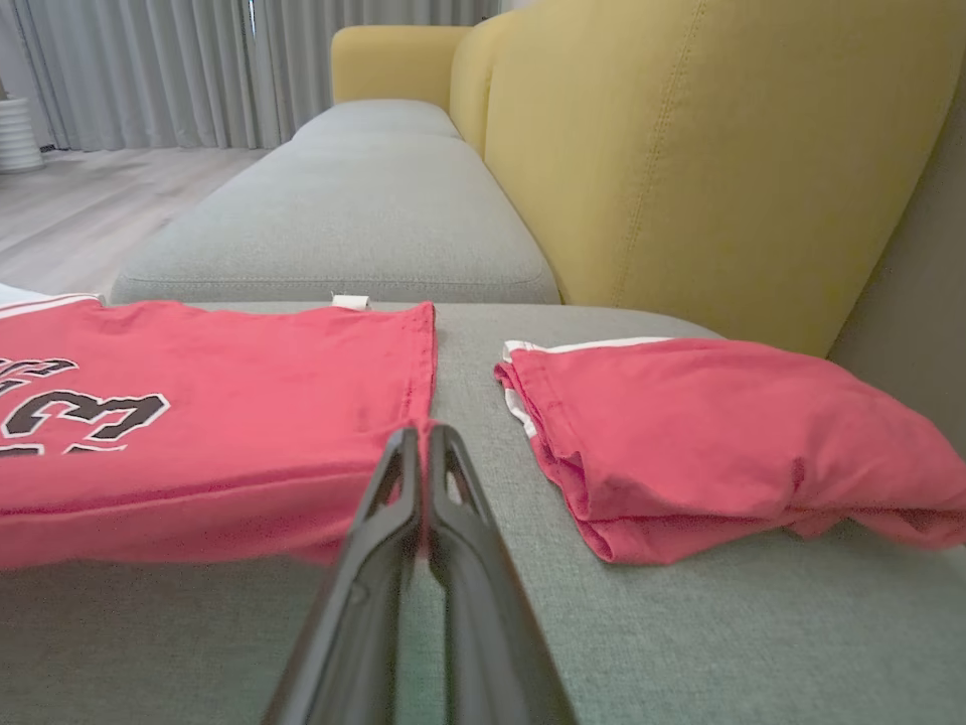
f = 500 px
To hold on to the red garment at x=710, y=441 for as long as possible while panning, which way should the camera go, right or left?
1) left 2) right
=> 2
If I add a logo on one half, which half makes it overlap the red garment at x=710, y=441, left or right?
1) right 2) left
=> 1
